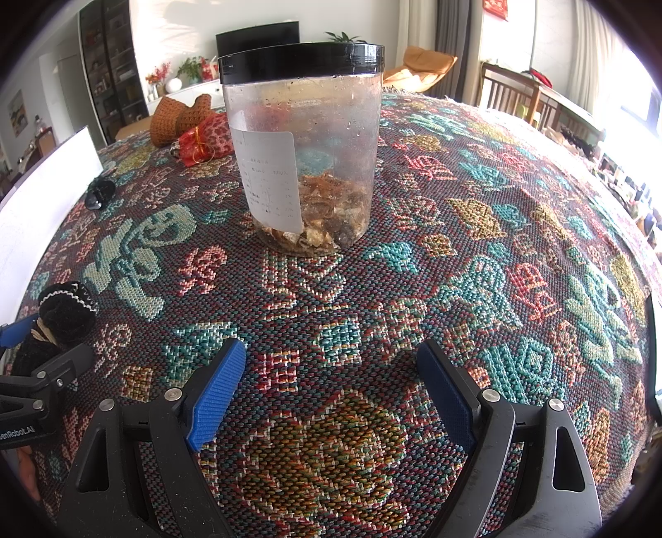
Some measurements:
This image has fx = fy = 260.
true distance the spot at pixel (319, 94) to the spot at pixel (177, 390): 4.8 inches
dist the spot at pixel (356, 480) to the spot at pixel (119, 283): 7.7 inches
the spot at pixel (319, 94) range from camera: 3.3 inches
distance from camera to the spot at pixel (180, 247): 6.5 inches
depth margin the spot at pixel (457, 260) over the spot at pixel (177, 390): 3.2 inches
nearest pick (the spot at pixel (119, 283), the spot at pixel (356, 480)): the spot at pixel (356, 480)
